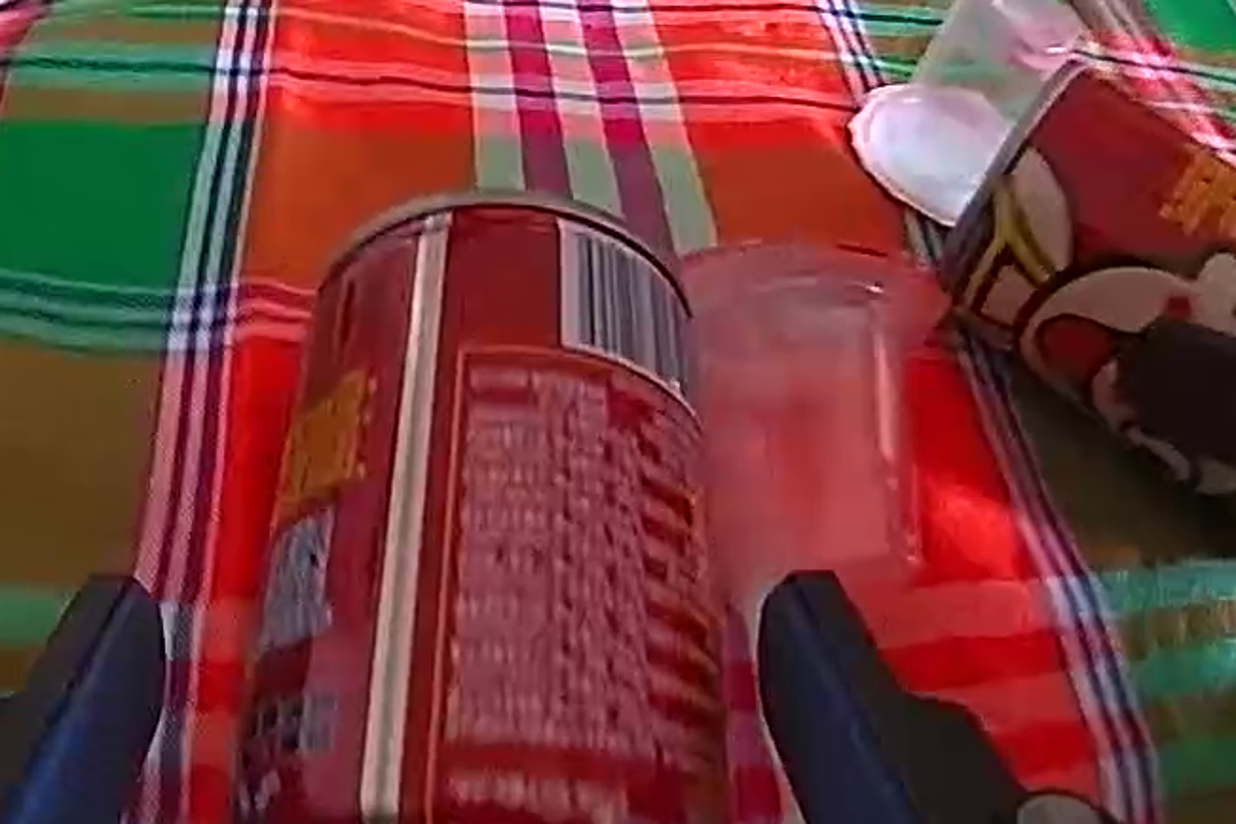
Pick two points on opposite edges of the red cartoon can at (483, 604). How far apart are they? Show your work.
Physical span ≈ 4.5 cm
Opposite edges: (262, 604), (716, 604)
Span in the image = 716 - 262 = 454 px
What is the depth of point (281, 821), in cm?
9.3
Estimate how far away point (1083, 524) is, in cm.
17.0
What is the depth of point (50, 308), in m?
0.182
